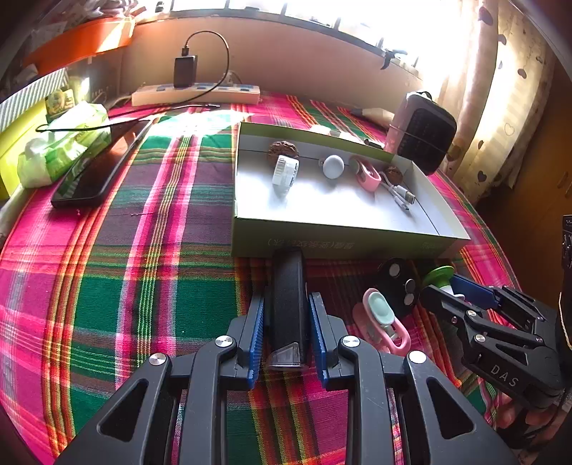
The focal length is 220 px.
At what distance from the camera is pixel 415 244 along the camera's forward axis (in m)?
0.16

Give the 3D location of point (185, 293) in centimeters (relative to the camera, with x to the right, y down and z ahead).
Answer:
(-6.0, 3.0, 12.0)

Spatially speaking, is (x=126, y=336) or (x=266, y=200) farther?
(x=266, y=200)

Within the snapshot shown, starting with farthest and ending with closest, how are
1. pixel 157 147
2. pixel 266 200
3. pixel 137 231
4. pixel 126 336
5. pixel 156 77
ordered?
pixel 156 77, pixel 157 147, pixel 266 200, pixel 137 231, pixel 126 336

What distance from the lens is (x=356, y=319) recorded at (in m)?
0.13

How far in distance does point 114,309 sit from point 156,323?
31mm

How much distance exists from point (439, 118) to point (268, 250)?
33.8 centimetres

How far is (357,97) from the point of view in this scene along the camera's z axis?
0.50m

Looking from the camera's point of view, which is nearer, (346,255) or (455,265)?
(346,255)

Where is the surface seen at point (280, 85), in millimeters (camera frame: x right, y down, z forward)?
(-13, -400, 457)

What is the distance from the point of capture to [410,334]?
0.14 meters

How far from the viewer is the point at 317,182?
22.0 centimetres

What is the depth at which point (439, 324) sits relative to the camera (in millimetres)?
146

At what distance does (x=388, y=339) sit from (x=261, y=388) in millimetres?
77

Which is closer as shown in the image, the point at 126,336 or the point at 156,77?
the point at 126,336

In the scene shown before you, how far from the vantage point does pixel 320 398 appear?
0.10m

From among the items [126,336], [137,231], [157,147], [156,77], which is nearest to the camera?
[126,336]

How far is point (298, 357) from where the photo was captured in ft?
0.30

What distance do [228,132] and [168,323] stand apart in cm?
23.8

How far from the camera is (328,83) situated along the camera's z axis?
464 mm

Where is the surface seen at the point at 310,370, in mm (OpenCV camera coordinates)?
(14, 72, 109)

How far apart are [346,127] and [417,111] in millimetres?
169

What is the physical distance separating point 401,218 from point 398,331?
147 millimetres
